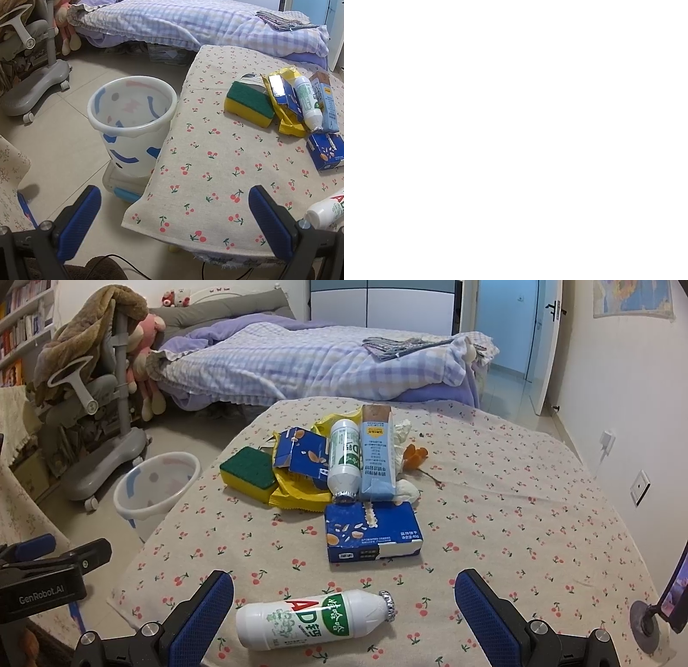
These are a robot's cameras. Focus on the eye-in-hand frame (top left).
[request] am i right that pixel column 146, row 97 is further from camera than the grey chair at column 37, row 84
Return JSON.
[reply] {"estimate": false}
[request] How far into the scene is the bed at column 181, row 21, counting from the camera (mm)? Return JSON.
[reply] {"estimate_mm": 666}
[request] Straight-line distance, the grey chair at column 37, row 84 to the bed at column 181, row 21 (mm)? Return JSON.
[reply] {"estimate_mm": 909}
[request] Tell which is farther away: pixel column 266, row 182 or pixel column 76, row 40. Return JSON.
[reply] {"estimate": "pixel column 76, row 40"}
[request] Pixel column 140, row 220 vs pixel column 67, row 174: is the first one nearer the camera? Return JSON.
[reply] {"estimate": true}
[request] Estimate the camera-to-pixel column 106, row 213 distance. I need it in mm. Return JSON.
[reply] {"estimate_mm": 490}
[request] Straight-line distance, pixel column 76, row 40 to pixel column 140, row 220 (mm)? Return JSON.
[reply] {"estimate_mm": 1603}
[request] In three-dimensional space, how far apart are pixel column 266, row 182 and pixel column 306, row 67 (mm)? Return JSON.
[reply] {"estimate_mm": 530}
